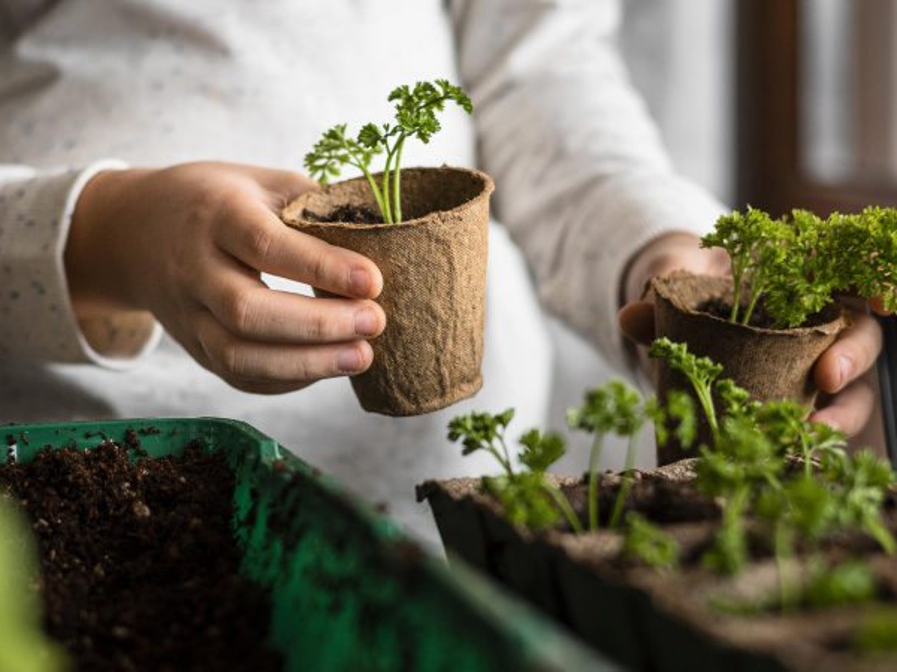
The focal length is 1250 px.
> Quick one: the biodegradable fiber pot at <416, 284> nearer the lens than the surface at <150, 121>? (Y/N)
Y.
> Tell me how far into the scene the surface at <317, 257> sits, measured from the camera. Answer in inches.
Around 15in.
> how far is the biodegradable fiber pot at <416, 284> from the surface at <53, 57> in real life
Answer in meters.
Around 0.28m.
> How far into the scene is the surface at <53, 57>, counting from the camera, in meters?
Around 0.59m.
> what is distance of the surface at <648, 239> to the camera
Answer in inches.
Around 21in.
